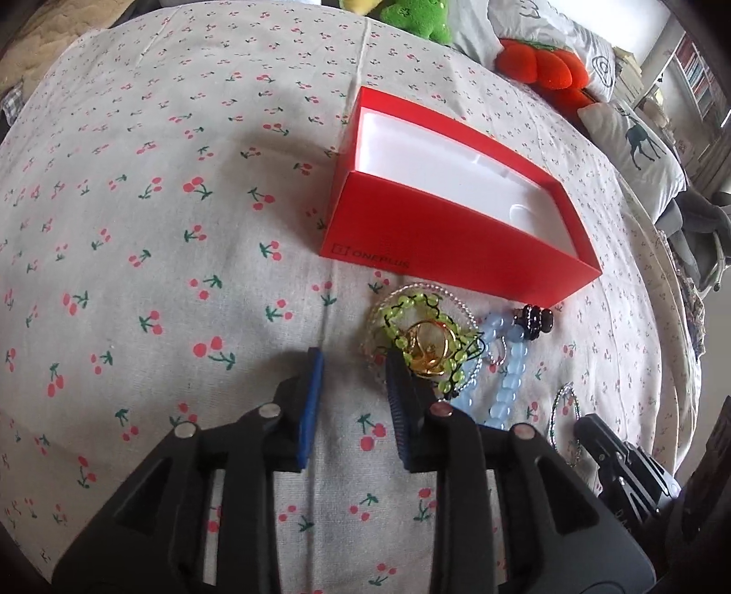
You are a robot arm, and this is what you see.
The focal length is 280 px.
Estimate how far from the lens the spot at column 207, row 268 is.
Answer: I'd say 11.5 cm.
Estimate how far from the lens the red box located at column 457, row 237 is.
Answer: I'd say 12.1 cm.
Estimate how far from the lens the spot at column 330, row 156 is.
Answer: I'd say 17.3 cm.
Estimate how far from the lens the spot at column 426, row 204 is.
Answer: I'd say 10.6 cm.
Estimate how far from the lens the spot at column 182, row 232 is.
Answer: I'd say 11.7 cm.
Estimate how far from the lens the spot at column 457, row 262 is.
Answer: I'd say 13.7 cm.
